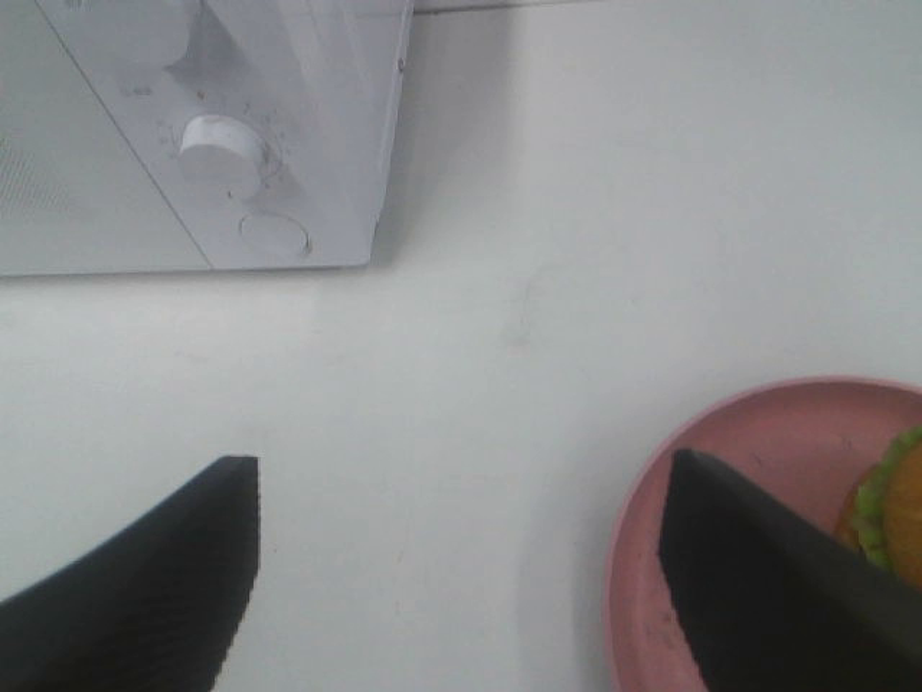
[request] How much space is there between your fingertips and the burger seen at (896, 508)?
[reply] 19.7 centimeters
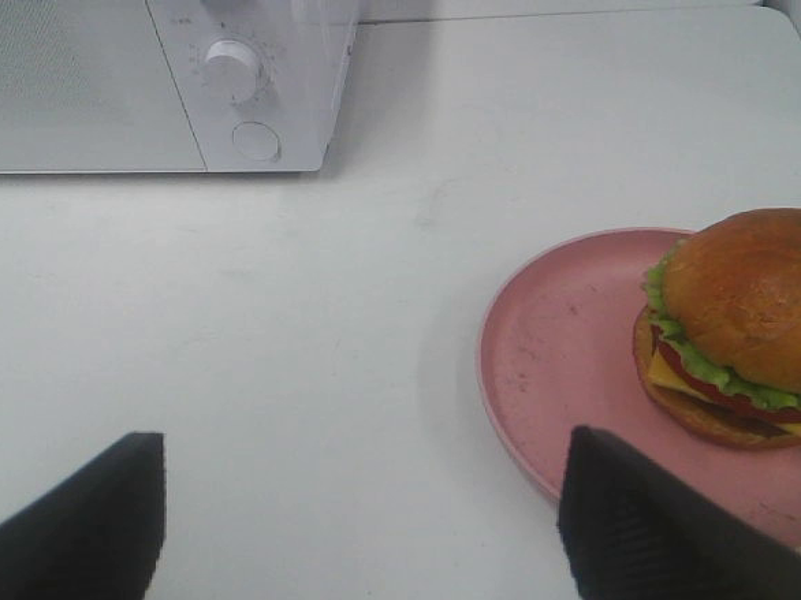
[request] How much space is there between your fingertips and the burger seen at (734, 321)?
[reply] 25.6 centimeters
